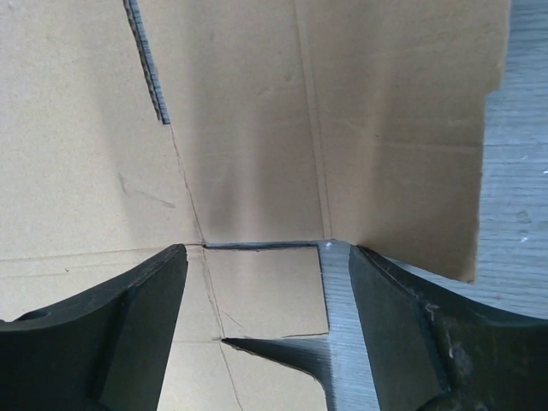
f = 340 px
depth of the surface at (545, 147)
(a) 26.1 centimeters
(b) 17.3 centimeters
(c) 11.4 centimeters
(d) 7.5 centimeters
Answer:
c
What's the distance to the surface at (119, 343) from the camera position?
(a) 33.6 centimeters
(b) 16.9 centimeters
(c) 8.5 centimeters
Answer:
c
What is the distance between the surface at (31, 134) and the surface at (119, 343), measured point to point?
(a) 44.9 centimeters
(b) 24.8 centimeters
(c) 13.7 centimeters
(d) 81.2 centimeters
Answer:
c
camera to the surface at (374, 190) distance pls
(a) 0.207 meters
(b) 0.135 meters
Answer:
b
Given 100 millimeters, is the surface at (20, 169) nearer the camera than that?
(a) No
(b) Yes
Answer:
a
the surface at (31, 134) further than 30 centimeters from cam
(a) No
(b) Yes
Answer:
a
